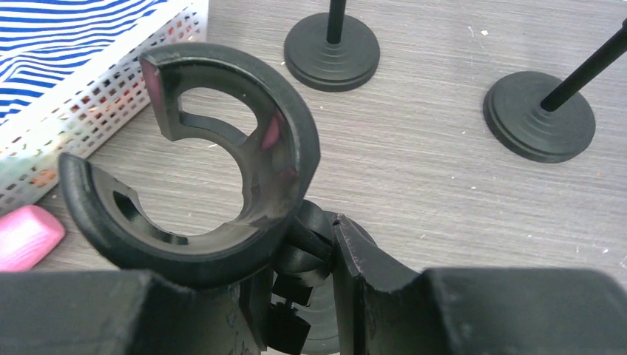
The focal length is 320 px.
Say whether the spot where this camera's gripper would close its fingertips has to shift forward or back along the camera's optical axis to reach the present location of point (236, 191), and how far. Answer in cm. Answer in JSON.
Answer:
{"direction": "forward", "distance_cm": 15.1}

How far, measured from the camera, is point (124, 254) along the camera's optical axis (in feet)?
0.192

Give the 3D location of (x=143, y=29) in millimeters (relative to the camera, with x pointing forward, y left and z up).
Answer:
(242, 127, 116)

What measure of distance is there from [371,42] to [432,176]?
171 mm

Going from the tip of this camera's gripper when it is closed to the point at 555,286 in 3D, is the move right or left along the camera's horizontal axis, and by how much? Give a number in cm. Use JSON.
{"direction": "right", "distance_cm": 2.8}

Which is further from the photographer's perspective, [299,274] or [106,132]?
[106,132]

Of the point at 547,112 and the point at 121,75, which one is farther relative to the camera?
the point at 547,112

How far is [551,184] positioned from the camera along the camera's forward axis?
31.6cm

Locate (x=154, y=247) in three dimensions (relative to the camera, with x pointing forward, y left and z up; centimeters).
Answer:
(6.2, 3.0, -1.3)

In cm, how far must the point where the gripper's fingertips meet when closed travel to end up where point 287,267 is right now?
4.4

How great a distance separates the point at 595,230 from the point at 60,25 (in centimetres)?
54.8

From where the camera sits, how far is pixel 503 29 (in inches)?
15.95

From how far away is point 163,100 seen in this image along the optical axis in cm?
9.7

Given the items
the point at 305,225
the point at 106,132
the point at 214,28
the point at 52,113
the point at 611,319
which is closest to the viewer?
the point at 611,319

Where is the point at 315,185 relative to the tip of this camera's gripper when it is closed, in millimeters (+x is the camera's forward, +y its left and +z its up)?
(157, -9, 14)

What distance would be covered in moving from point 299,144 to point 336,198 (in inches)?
8.65

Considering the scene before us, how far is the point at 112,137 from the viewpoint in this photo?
12.57 inches

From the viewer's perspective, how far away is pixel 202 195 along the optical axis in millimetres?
298

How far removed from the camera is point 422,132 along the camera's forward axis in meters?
0.336

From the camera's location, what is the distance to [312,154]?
86 mm

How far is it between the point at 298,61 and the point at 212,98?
10.2cm

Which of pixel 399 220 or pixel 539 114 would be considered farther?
pixel 539 114

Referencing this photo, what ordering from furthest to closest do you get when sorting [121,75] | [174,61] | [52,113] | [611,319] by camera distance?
[121,75] > [52,113] > [174,61] > [611,319]

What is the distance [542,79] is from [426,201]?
0.662ft

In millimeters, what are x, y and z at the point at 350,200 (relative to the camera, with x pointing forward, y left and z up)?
(301, -39, -17)

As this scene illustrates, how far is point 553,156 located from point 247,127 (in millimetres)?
311

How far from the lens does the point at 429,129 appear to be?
0.338 m
